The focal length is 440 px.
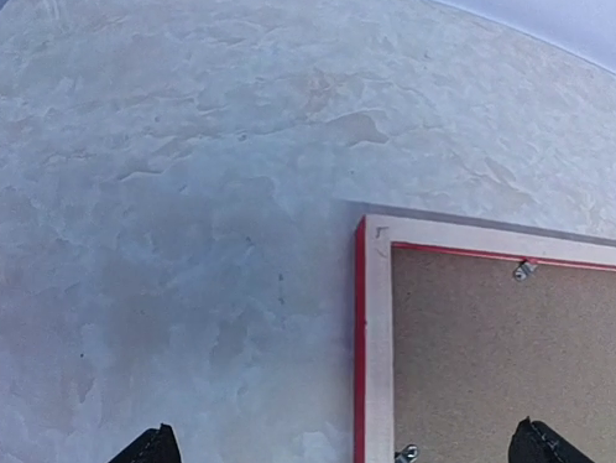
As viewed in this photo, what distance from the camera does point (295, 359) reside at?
8.77 inches

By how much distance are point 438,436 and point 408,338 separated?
0.06 meters

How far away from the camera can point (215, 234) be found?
0.803ft

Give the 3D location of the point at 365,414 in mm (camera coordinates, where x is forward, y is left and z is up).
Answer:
(199, -27, -89)

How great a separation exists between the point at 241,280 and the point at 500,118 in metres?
0.25

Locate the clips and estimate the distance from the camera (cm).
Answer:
(406, 456), 19.9 cm

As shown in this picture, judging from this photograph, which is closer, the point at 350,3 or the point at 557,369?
the point at 557,369

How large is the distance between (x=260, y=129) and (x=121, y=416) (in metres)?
0.19

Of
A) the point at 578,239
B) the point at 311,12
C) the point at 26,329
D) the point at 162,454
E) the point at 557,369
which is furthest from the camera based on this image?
the point at 311,12

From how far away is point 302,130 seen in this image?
11.24 inches

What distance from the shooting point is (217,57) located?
301 mm

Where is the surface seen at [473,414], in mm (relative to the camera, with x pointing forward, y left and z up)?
(215, -90, -101)

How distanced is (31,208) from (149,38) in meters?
0.16

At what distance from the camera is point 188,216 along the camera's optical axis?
246 millimetres

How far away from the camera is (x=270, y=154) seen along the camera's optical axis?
27.3 cm

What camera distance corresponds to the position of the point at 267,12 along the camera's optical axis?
332mm

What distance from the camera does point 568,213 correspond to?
11.83 inches

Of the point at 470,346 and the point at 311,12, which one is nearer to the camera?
the point at 470,346
